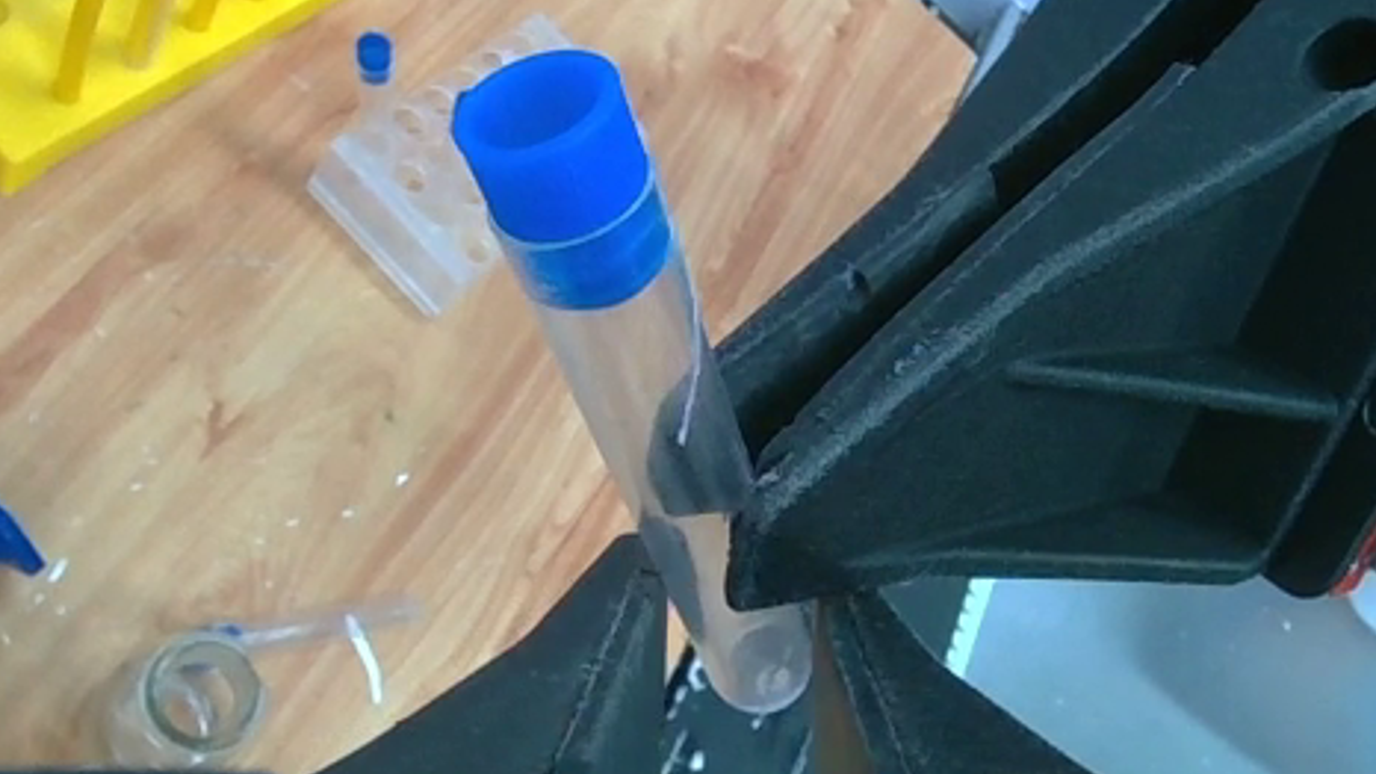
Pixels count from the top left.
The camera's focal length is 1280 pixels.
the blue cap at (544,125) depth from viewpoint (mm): 96
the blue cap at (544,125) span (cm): 1.9
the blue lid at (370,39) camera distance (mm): 460
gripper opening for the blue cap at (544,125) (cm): 1.2
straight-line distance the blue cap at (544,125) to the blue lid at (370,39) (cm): 39.9
